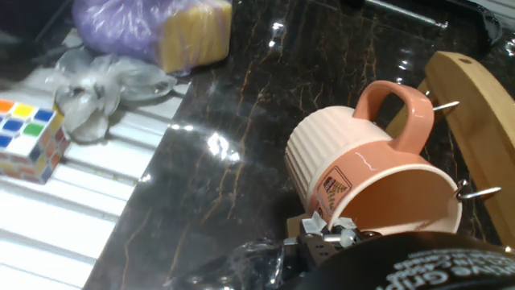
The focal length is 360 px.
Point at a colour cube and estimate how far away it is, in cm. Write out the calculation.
Position in the image: (35, 143)
Opposite edges: (22, 178), (37, 107)
Apparent size = sqrt((37 - 22)^2 + (178 - 107)^2) = 73 px
Real size ≈ 6.9 cm
Distance = focal length * real size / apparent size = 360 * 6.9 / 73 = 34.0 cm
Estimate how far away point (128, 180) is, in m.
0.380
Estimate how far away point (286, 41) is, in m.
0.553
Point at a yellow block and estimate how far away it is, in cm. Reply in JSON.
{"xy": [194, 43], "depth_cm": 43.5}
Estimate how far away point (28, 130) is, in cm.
32.8
